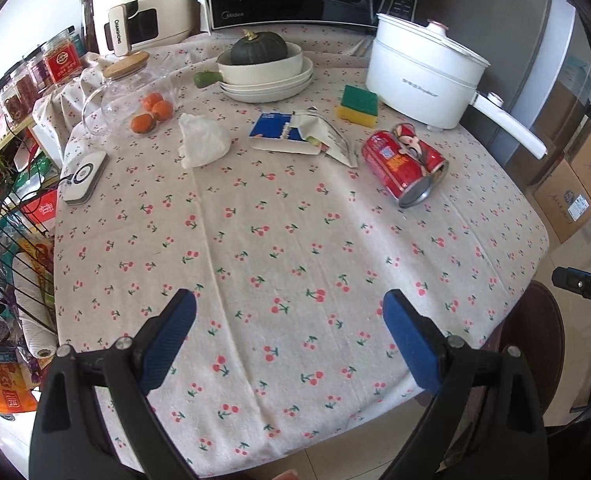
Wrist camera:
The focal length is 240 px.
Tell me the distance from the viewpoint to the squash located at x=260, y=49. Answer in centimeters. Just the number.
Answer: 29.1
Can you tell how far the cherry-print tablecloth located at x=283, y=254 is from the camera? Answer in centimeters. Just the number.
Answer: 23.2
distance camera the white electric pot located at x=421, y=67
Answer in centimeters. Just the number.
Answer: 27.0
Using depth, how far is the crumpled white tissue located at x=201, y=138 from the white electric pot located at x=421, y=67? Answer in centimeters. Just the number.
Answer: 34.7
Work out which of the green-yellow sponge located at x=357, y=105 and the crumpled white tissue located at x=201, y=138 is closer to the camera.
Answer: crumpled white tissue
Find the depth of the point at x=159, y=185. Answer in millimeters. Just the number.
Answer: 261
